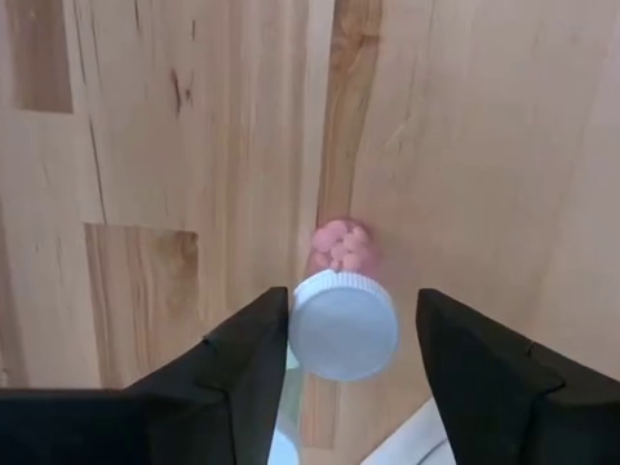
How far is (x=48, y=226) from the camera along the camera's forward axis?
0.161 metres

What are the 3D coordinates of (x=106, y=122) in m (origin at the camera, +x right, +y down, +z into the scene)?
(-0.071, -0.039, 0.148)

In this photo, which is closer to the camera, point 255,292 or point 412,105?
point 412,105

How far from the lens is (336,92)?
0.462 ft

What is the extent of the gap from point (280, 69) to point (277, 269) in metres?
0.072

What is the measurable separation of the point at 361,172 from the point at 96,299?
0.116 meters

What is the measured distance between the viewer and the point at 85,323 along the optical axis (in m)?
0.173

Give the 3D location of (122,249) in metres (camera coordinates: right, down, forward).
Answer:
(-0.072, 0.007, 0.162)

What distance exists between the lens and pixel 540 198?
14.8 cm

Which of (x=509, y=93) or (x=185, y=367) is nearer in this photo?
(x=185, y=367)

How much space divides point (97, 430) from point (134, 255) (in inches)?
5.40

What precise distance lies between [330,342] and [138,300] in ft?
0.335

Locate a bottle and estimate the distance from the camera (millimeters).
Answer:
(345, 341), 97 millimeters

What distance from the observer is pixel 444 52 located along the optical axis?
135 mm

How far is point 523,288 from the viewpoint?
0.159 meters

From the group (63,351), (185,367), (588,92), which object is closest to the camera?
(185,367)

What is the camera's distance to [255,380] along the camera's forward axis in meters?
0.070

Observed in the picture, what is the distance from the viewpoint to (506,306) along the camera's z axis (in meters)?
0.161
